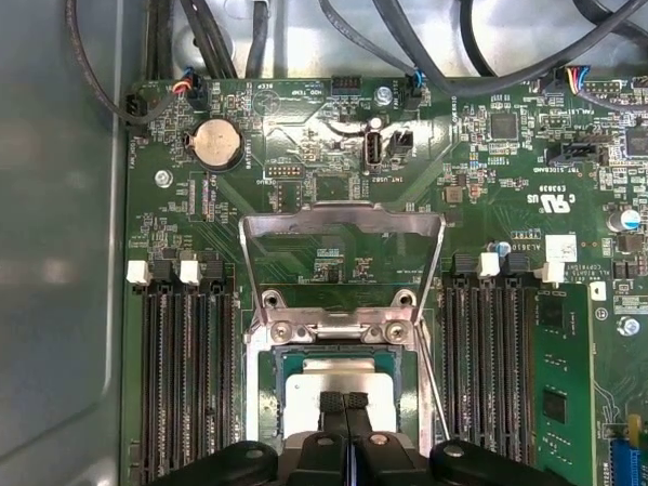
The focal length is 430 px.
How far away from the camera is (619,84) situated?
18.5 cm

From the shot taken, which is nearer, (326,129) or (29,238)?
(29,238)

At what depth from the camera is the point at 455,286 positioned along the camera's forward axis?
0.176 meters

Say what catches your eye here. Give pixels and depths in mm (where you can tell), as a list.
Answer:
- green motherboard (496,196): 182 mm
- cpu cover (344,211)
- thin wire locking lever (431,383)

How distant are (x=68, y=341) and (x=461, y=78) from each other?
0.185m

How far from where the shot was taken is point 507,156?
18.3 cm

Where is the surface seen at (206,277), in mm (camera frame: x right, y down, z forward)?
(-46, 14, 168)

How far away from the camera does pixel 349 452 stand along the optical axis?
0.376 ft

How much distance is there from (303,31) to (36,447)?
0.638 ft

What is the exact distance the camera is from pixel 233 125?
0.587 feet

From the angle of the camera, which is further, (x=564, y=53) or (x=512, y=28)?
(x=512, y=28)

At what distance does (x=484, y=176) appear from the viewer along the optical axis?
7.20 inches

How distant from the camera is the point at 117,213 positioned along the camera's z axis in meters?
0.178

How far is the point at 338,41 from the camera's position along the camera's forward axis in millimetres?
201

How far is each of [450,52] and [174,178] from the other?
138 mm

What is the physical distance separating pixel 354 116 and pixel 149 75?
98 millimetres

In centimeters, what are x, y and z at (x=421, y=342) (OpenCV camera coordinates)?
(4.0, 4.1, 17.5)

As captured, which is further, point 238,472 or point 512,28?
point 512,28
